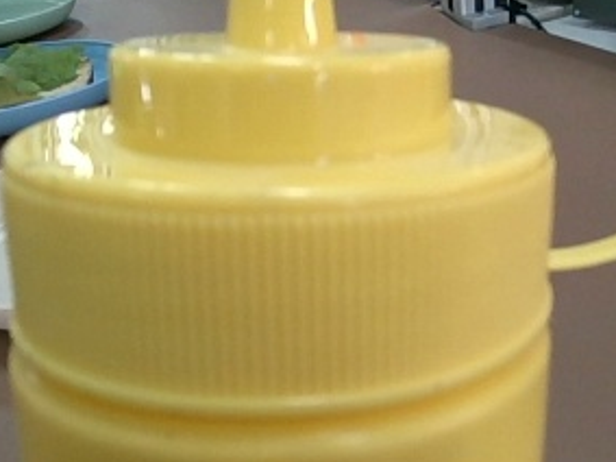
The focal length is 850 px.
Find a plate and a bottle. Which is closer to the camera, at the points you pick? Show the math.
Plate: at (7, 16), depth ≈ 94.0 cm
Bottle: at (277, 251), depth ≈ 6.5 cm
Depths: 6.5 < 94.0
Closer to the camera: bottle
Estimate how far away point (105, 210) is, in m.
0.07
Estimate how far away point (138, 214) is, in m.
0.07
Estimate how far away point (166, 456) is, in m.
0.07
